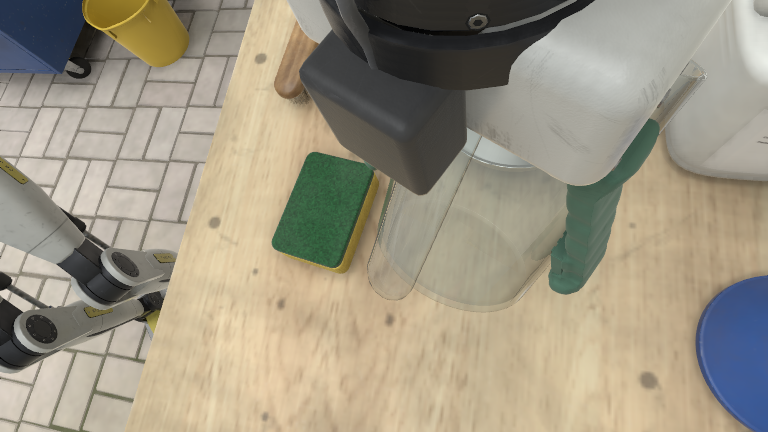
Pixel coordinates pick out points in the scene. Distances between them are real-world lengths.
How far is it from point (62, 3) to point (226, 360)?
73.76 inches

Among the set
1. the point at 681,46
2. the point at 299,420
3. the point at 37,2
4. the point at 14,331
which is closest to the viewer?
the point at 681,46

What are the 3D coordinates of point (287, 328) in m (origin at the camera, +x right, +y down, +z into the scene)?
(-0.083, 0.097, 0.380)

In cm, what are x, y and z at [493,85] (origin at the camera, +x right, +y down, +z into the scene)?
(2.1, -2.5, 8.6)

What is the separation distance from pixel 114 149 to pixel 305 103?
1528 millimetres

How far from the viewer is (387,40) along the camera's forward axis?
8.0cm

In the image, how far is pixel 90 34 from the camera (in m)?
1.882

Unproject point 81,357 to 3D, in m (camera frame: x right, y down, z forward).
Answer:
(-0.966, 0.452, 1.405)

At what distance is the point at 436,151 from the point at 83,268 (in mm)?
948

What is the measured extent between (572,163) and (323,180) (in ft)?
0.997

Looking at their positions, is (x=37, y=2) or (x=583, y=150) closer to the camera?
(x=583, y=150)

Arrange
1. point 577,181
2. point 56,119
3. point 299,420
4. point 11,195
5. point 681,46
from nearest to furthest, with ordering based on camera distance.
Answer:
1. point 681,46
2. point 577,181
3. point 299,420
4. point 11,195
5. point 56,119

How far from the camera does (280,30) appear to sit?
49.1 cm

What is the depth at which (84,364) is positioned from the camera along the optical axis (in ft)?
4.576

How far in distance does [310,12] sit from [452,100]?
0.168 ft

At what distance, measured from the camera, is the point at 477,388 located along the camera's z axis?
0.337 metres

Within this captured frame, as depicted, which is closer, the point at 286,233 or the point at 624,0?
the point at 624,0

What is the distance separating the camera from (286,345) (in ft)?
1.232

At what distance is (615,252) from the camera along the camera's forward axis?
350 millimetres

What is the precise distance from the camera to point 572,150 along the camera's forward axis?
9.0 cm

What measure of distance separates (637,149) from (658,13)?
0.052 meters

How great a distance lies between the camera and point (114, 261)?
867 mm

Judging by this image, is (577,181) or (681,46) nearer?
(681,46)
